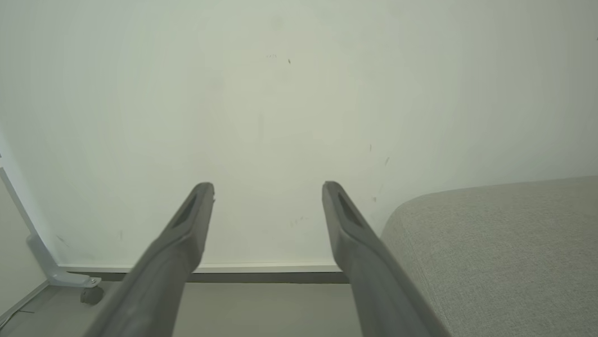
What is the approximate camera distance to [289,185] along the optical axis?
67.5cm

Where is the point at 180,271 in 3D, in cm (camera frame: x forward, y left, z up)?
(7.6, 3.5, -3.0)

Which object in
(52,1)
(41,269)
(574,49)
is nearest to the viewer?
(574,49)

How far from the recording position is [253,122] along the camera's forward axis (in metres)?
0.63

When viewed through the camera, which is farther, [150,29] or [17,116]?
[17,116]

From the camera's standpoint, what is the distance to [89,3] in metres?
0.58

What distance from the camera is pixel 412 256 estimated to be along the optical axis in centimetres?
38.5

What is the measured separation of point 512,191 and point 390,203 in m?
0.25

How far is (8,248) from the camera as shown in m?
0.71

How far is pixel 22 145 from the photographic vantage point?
735 mm

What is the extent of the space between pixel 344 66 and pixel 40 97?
0.80 meters

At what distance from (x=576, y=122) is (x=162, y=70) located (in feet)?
2.87

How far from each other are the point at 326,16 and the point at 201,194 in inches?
21.43

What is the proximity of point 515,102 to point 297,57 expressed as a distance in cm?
43.8

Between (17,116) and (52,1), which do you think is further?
(17,116)

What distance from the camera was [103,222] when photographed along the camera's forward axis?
0.80 m

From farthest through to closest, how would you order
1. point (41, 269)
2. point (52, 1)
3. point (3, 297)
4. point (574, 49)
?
1. point (41, 269)
2. point (3, 297)
3. point (52, 1)
4. point (574, 49)

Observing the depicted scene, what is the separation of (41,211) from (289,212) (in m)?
0.84

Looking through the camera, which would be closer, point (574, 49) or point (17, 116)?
point (574, 49)

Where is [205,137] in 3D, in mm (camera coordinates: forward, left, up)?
(659, 232, 76)

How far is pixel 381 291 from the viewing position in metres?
0.07

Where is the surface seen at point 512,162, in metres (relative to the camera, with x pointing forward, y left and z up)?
(0.591, -0.447, 0.013)

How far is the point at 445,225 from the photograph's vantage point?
39.6 centimetres
